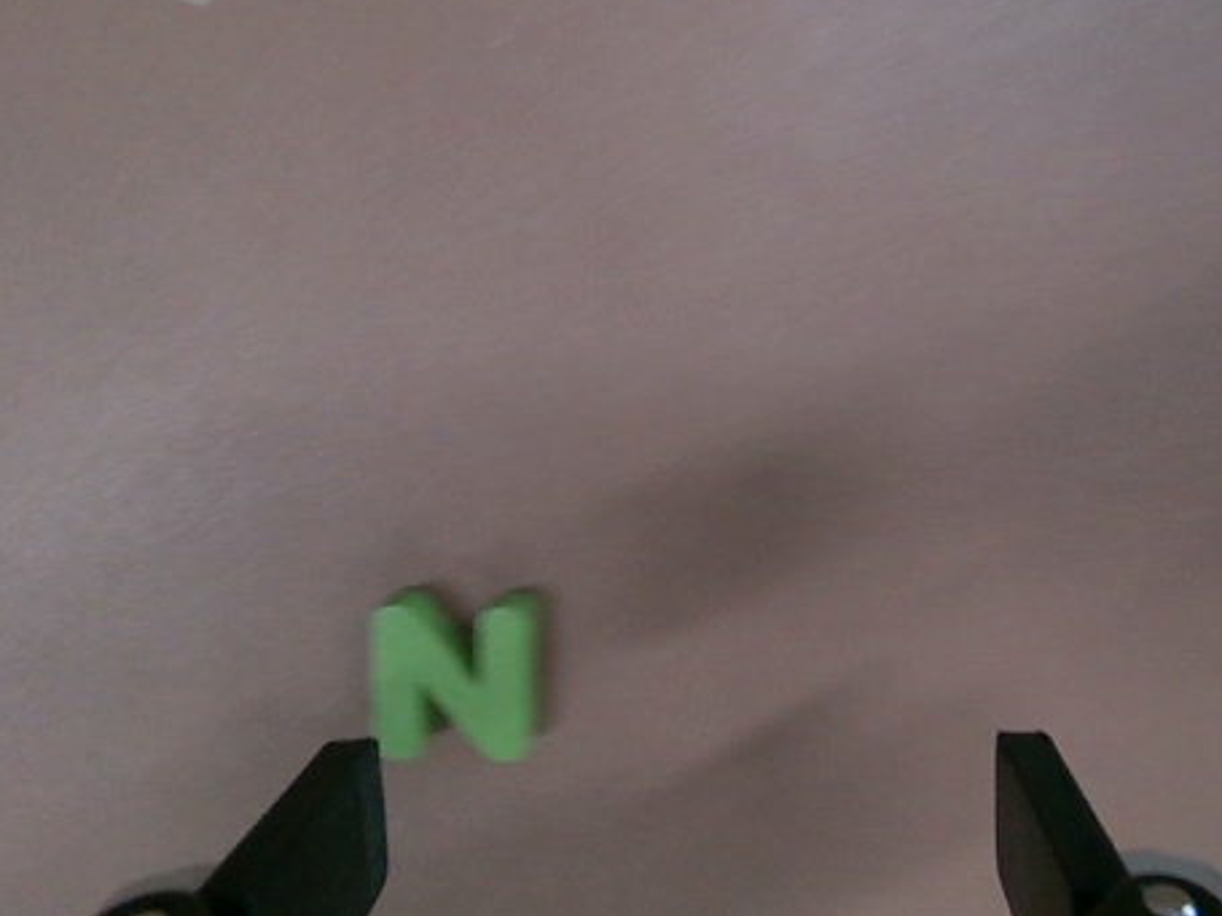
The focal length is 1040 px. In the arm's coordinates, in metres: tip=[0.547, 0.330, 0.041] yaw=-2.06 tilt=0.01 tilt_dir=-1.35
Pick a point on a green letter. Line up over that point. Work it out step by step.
Green letter: pixel (479, 680)
Where the gripper would land: (701, 647)
Error right in the picture: about -0.044 m
Error up in the picture: about -0.004 m
Picture right, in the arm's axes = (cos(yaw), sin(yaw)) = (cos(-2.06), sin(-2.06)) = (-0.470, -0.883)
Picture up, in the arm's axes = (-sin(yaw), cos(yaw)) = (0.883, -0.470)
Move = error right * picture right + error up * picture up = -0.044 * (-0.470, -0.883) + (-0.004) * (0.883, -0.470) = (0.017, 0.041) m
New position = tip + move = (0.547, 0.330) + (0.017, 0.041) = (0.564, 0.371) m
Length of the move = sqrt(0.017^2 + 0.041^2) = 0.044 m
Lined up before the move (within 0.02 m)? 0.044 >= 0.02, so no
